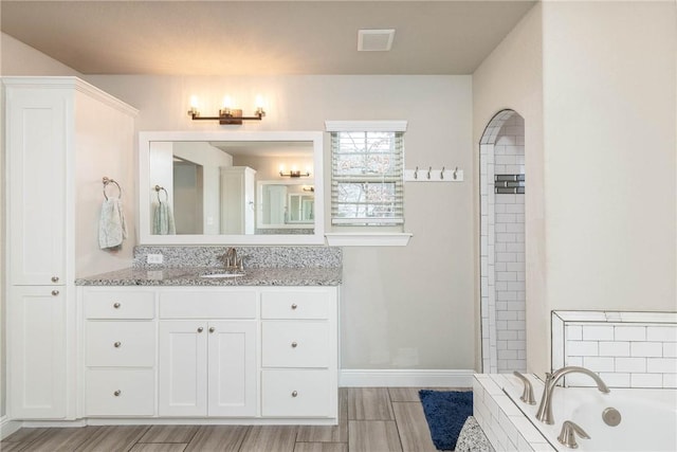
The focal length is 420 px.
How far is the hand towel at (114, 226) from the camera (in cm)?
277.9
